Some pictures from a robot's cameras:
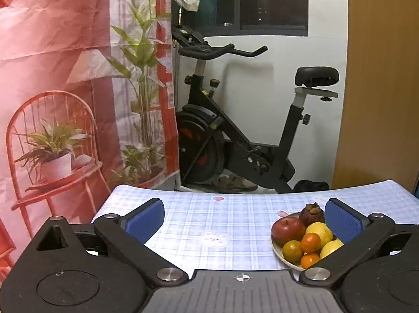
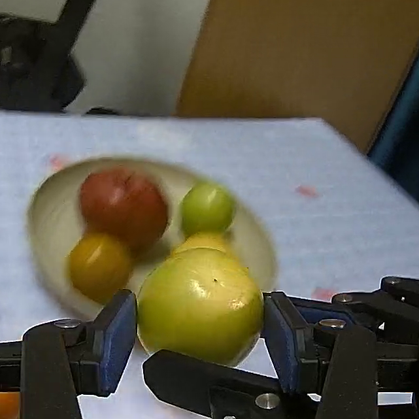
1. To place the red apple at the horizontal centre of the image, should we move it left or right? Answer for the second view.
right
